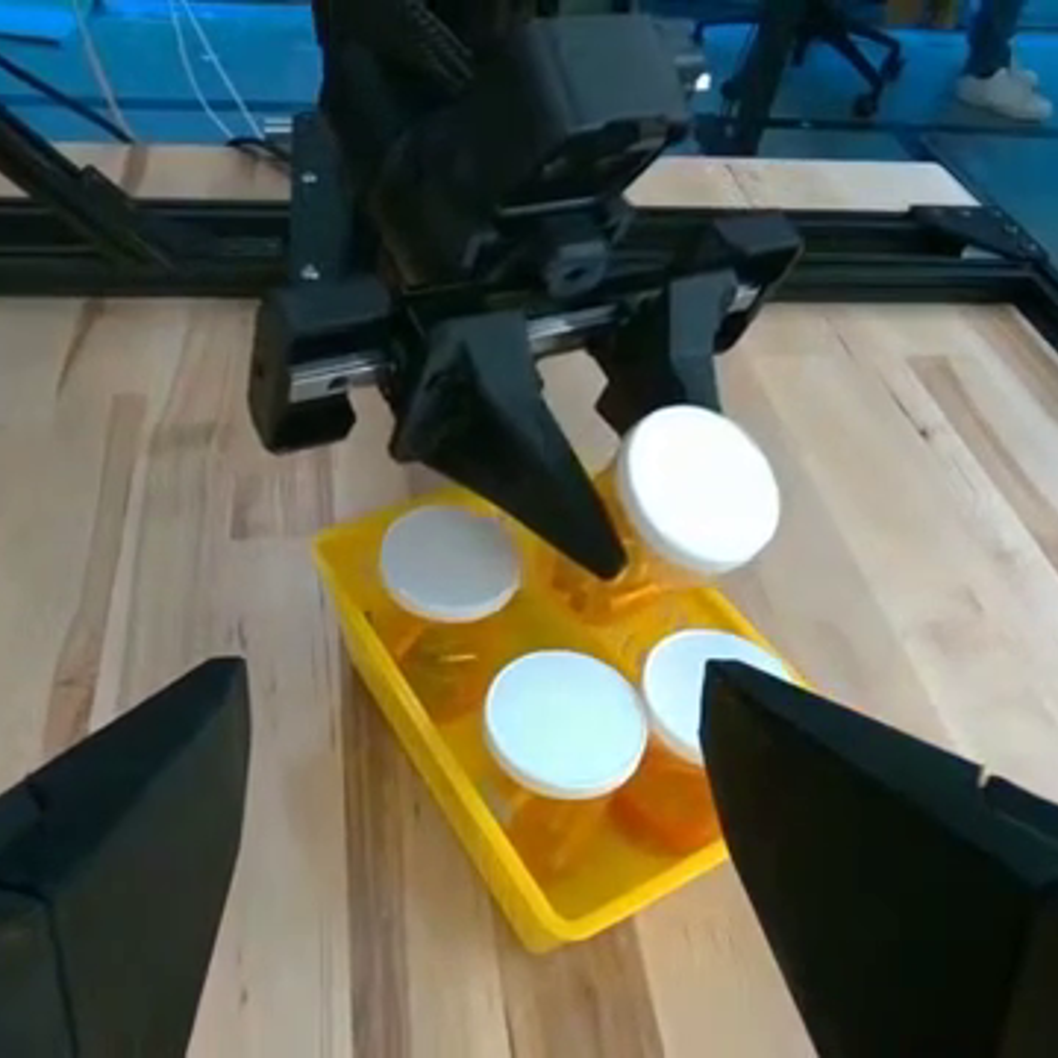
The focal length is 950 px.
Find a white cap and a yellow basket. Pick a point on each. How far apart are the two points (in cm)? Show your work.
White cap: pixel (568, 733), depth ≈ 25.6 cm
Yellow basket: pixel (568, 909), depth ≈ 26.6 cm
Difference across the image ≈ 5.2 cm
Depth difference = 26.6 - 25.6 = 1.0 cm
Distance = sqrt(difference across the image^2 + depth difference^2) = sqrt(5.2^2 + 1.0^2) = 5.3 cm
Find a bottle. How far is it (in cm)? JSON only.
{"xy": [451, 556], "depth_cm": 29.9}
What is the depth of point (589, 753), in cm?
25.3
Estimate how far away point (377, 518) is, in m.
0.320
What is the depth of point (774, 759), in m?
0.088
